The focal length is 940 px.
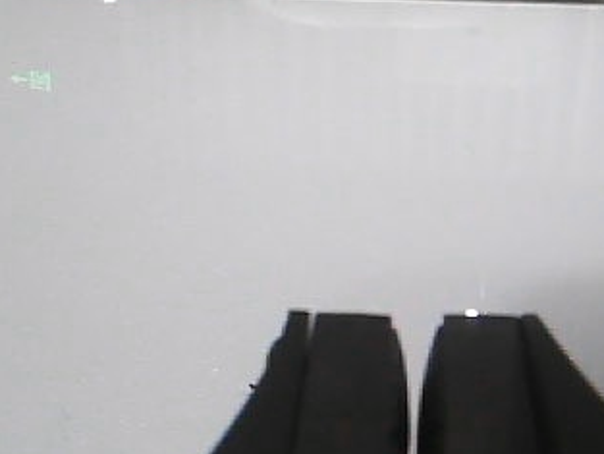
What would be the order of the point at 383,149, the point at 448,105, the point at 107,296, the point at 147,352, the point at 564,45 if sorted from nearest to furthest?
the point at 147,352 < the point at 107,296 < the point at 383,149 < the point at 448,105 < the point at 564,45

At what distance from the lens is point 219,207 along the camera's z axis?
51.4 cm

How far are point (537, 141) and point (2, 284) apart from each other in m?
0.319

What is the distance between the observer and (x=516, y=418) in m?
0.093

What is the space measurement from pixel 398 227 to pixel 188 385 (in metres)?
0.154

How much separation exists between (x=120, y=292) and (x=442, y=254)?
6.07 inches

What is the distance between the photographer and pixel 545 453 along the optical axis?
0.285ft

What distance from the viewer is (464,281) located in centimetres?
44.9

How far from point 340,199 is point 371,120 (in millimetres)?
110

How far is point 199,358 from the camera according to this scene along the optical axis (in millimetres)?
404

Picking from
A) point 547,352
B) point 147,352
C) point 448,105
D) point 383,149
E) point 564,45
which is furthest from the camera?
point 564,45

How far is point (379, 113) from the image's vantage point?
62.1 centimetres

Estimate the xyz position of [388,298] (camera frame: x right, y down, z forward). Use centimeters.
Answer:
(4.0, 3.3, 43.8)

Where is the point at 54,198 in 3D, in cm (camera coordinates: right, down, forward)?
(-13.0, -1.6, 52.4)

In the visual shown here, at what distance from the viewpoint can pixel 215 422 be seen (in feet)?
1.215

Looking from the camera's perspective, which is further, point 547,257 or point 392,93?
point 392,93

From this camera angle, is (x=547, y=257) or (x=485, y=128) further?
(x=485, y=128)

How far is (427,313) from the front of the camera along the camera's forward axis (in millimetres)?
427

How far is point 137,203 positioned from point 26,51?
10.04 inches

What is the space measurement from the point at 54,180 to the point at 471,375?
0.471 m

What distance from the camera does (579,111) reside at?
24.53 inches

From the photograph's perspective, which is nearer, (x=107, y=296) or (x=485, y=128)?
(x=107, y=296)

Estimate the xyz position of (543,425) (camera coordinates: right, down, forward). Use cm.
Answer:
(2.3, 1.9, 8.9)
